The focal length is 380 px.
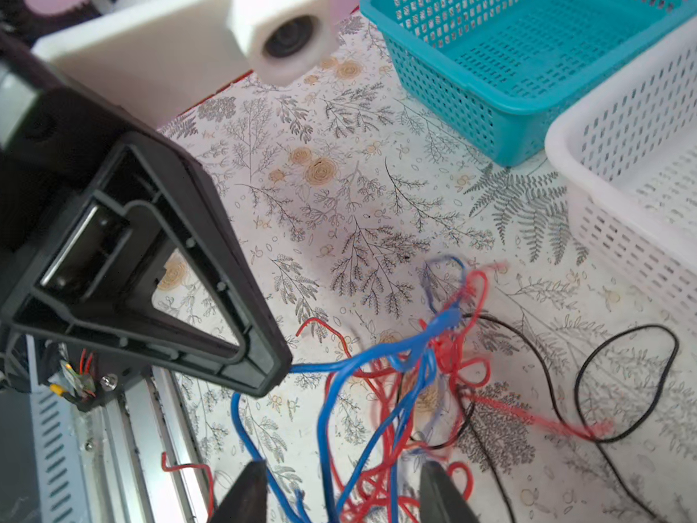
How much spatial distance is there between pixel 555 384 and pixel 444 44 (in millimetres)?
416

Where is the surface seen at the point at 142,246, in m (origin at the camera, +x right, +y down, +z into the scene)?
(-0.069, -0.004, 0.127)

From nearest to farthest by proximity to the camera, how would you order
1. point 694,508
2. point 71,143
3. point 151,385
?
point 71,143 < point 694,508 < point 151,385

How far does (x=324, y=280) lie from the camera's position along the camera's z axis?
0.380 meters

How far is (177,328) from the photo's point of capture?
0.132 metres

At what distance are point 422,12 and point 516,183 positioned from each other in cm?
23.7

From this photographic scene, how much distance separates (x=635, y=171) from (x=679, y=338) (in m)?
0.150

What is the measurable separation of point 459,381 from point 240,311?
0.237 m

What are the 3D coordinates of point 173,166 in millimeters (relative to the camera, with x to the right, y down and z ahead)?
(-56, -28, 122)

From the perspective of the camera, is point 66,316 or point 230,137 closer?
point 66,316

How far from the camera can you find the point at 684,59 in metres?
0.317

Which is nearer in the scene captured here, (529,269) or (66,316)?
(66,316)

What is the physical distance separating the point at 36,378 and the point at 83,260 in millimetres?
368

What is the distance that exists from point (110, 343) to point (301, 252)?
0.287 m

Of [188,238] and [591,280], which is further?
[591,280]

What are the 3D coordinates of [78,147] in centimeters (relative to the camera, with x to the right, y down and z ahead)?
(-7.2, -2.9, 10.2)

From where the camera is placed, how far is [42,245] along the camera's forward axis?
0.365ft

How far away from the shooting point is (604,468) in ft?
0.865

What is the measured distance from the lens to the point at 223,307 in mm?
119

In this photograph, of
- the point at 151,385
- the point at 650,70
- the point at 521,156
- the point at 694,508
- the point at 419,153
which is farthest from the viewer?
the point at 419,153

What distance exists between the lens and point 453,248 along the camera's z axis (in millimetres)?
372

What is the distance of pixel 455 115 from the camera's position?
417 mm

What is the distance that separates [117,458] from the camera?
324 mm
